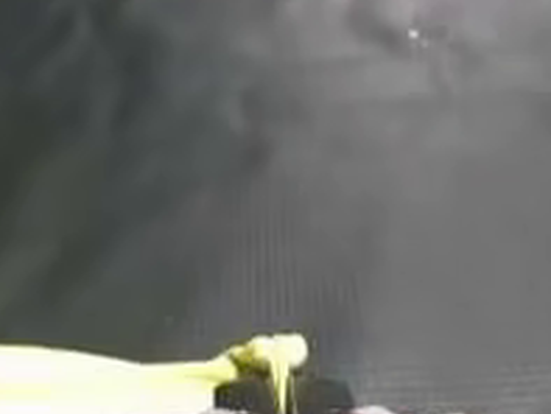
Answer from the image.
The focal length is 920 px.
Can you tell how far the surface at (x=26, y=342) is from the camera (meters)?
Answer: roughly 0.262 m
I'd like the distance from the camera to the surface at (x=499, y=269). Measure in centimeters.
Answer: roughly 26.9 cm
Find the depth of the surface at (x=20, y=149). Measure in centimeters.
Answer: roughly 33.2 cm
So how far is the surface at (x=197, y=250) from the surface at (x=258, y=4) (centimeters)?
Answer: roughly 15.4 cm
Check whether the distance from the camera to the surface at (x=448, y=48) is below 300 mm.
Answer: no
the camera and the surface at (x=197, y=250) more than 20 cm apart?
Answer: yes
